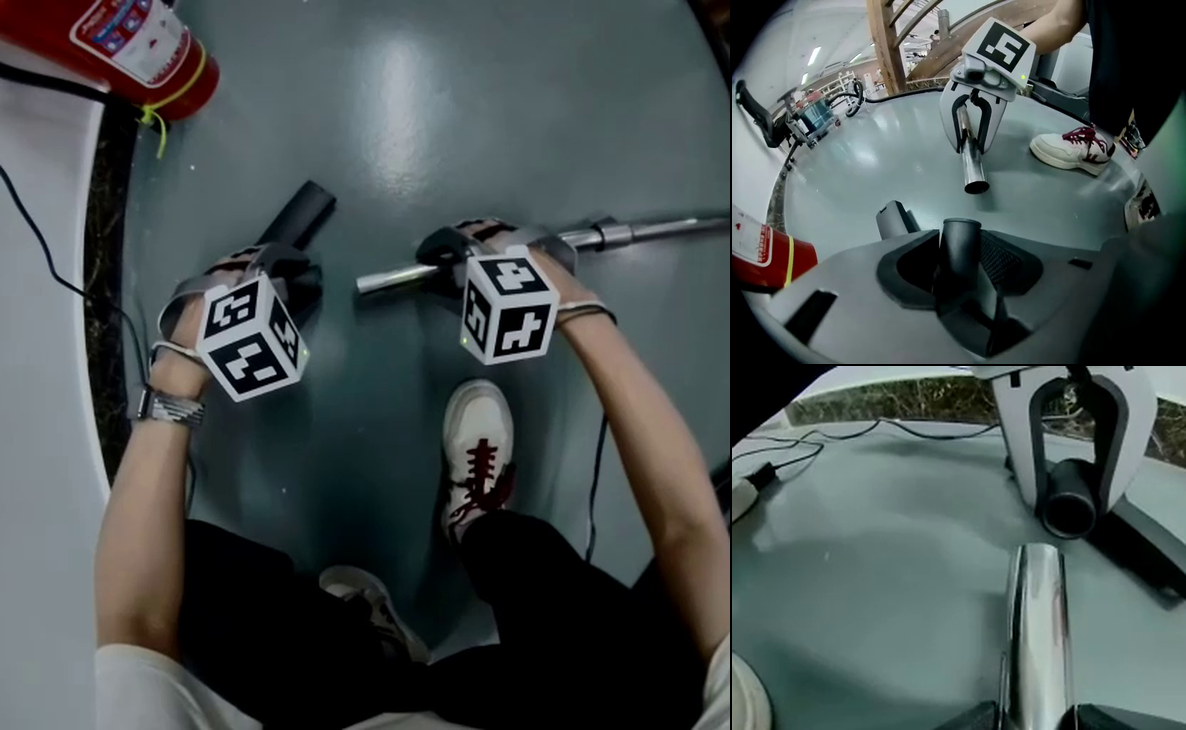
Q: Work out how far the nozzle at pixel (1070, 503) is from the camera's viewpoint. Tell me briefly.
A: Its depth is about 16.2 cm.
Q: Q: distance between the nozzle at pixel (1070, 503) and the wand at pixel (1036, 654)? Tell me briefly.
A: Close to 11.0 cm.
Q: depth check: the spot at pixel (836, 642) vs the spot at pixel (854, 529), which is farther
Tell me briefly.
A: I'd go with the spot at pixel (854, 529).
Q: Which is at less depth: the wand at pixel (1036, 654) or the spot at pixel (1155, 679)? Tell me briefly.
A: The closer one is the wand at pixel (1036, 654).
Q: For this image, determine the depth of the spot at pixel (1181, 623). Tell me briefly.
A: The camera is 14.0 cm from the spot at pixel (1181, 623).
Q: Compare the spot at pixel (1021, 529) with the spot at pixel (968, 670): which one is closer to the camera? Tell me briefly.
A: Going with the spot at pixel (968, 670).
Q: Could you estimate how far the spot at pixel (1142, 387) is from the camera? Tell me briefly.
A: Around 12.1 cm.
Q: Report the point-to-point distance between the spot at pixel (1181, 623) and the spot at pixel (1021, 529). Tell me briefly.
A: roughly 17.4 cm
